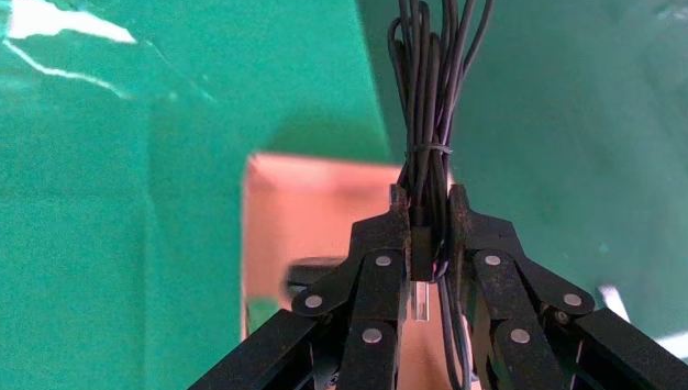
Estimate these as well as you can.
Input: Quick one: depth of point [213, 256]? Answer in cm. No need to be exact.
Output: 40
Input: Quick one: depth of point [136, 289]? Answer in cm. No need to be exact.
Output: 37
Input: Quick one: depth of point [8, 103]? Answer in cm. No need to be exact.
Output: 41
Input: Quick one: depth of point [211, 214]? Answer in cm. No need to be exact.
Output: 42
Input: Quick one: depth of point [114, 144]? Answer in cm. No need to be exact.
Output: 42
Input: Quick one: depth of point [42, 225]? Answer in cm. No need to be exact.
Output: 37
